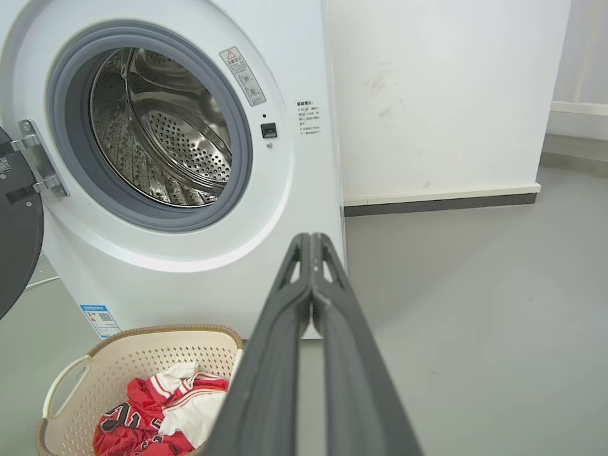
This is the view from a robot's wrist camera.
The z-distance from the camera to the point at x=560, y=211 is 100.4 centimeters.
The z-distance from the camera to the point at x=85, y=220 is 59.3 centimeters.
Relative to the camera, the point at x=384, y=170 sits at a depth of 108.0 centimeters.
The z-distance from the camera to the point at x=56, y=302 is 97.7 centimeters.
